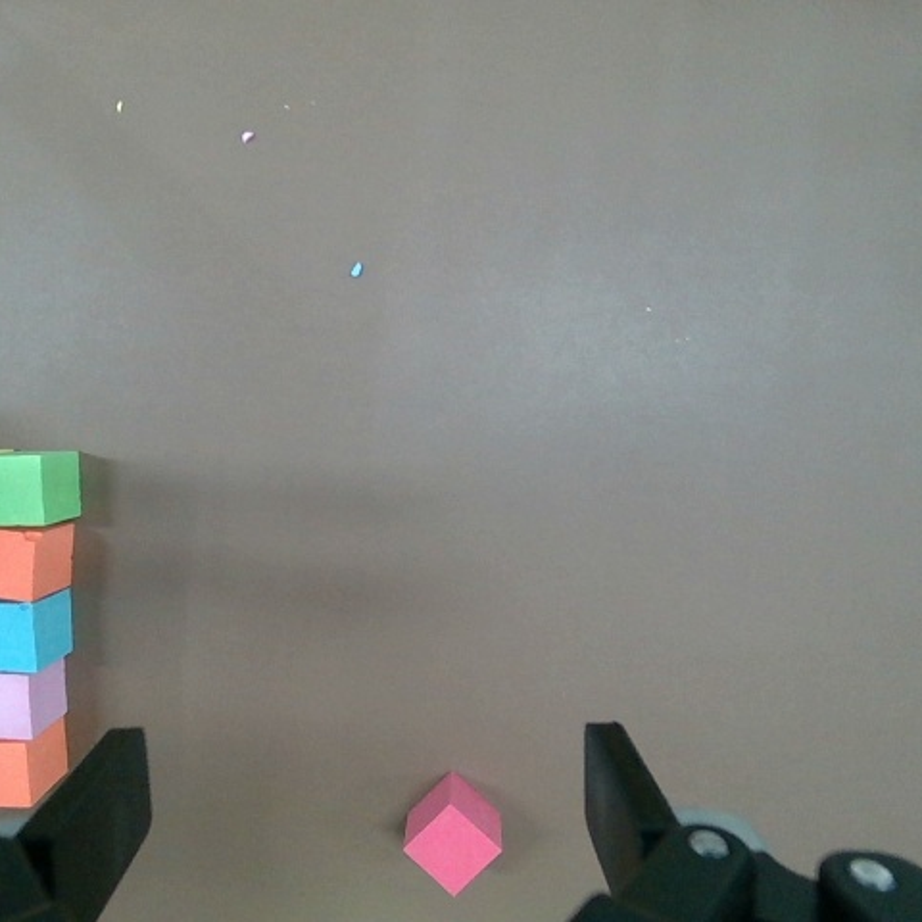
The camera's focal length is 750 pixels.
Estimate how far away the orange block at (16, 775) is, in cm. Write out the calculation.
Real span ≈ 6.1 cm
Edges: (13, 741), (19, 808)
Span in the image = sqrt((19 - 13)^2 + (808 - 741)^2) = 67 px
Distance = focal length * real span / span in the image = 750 * 6.1 / 67 = 68.3 cm
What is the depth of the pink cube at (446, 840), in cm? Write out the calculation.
Real span ≈ 7.6 cm
Edges: (421, 868), (484, 800)
Span in the image = sqrt((484 - 421)^2 + (868 - 800)^2) = 93 px
Distance = focal length * real span / span in the image = 750 * 7.6 / 93 = 61.3 cm
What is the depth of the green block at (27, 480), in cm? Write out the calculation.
Real span ≈ 6.1 cm
Edges: (27, 452), (27, 525)
Span in the image = 525 - 452 = 73 px
Distance = focal length * real span / span in the image = 750 * 6.1 / 73 = 62.7 cm
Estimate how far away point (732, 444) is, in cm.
62.8
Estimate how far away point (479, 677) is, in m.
0.66
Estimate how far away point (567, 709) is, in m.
0.66
